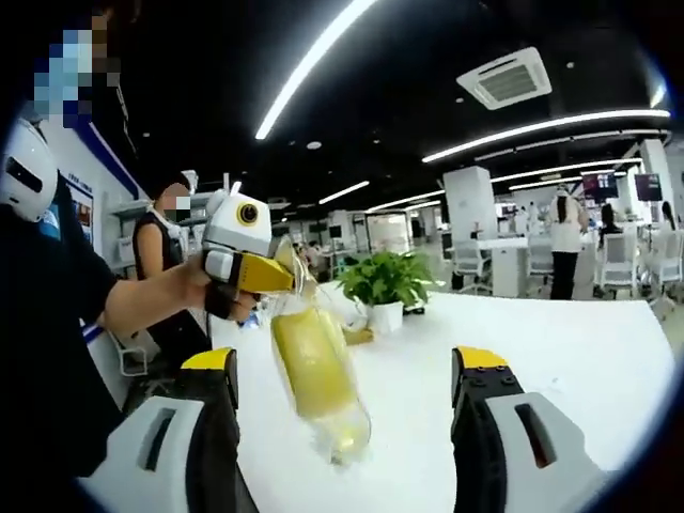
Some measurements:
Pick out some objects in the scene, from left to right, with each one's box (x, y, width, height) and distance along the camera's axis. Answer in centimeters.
1. green potted plant: [339, 251, 93, 82], 77.5 cm
2. white office chair: [453, 239, 40, 56], 304.8 cm

